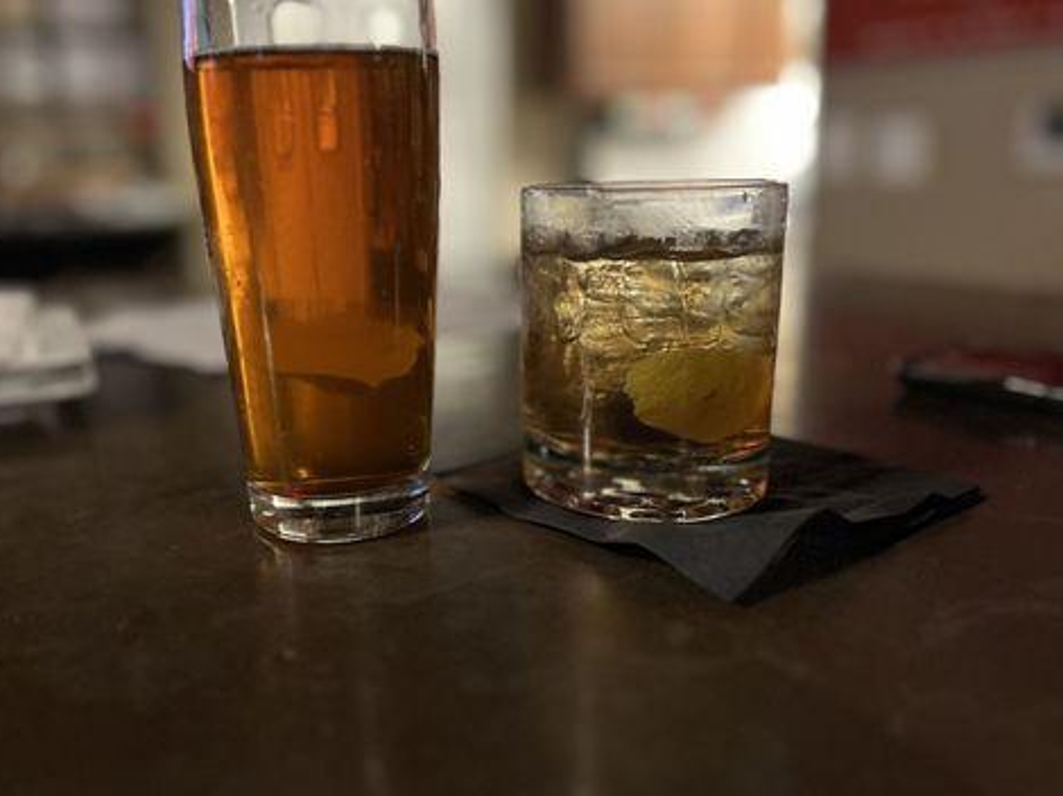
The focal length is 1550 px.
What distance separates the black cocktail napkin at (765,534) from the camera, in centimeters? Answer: 45.3 cm
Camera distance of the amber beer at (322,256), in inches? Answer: 19.1 in
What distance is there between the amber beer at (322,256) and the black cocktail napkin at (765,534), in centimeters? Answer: 16.0 cm
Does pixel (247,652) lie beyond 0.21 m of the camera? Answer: Yes
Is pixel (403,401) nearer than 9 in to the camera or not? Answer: No
